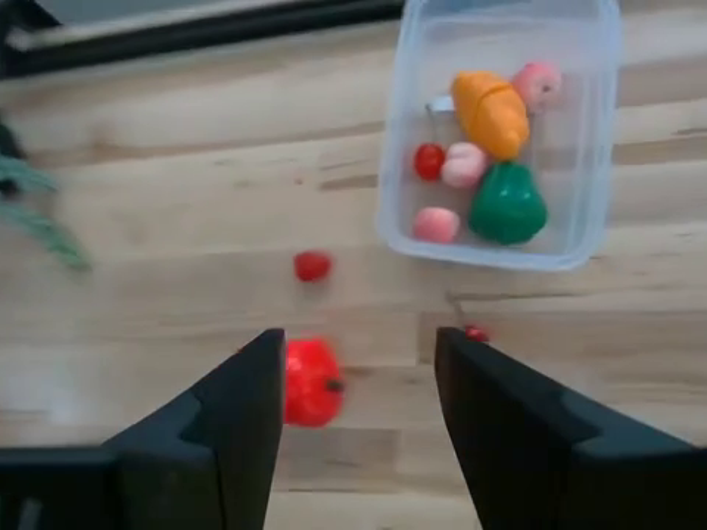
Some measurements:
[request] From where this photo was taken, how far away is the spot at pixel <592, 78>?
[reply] 361 mm
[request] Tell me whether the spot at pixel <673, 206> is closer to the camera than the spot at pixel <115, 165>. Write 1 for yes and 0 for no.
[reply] 1
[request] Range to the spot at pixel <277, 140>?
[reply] 388 mm
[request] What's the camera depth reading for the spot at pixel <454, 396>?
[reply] 95 mm
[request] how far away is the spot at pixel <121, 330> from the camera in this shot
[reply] 378 mm
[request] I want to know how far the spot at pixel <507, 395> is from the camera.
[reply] 74 mm
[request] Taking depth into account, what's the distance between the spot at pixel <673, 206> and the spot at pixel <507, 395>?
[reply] 334 mm
